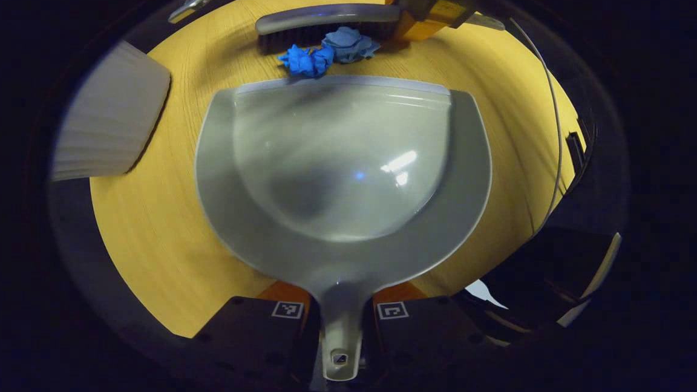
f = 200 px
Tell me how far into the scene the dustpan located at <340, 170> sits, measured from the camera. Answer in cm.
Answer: It's 13.4 centimeters away.
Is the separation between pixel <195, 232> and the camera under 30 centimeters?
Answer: yes
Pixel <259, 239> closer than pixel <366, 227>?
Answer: yes
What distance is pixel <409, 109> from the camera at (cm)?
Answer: Roughly 12.8 centimeters from the viewpoint.
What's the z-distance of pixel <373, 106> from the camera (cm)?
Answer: 12.7 centimeters, roughly.
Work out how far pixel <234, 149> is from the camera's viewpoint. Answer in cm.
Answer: Roughly 12.4 centimeters.
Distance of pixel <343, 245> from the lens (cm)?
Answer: I'd estimate 13.4 centimeters.
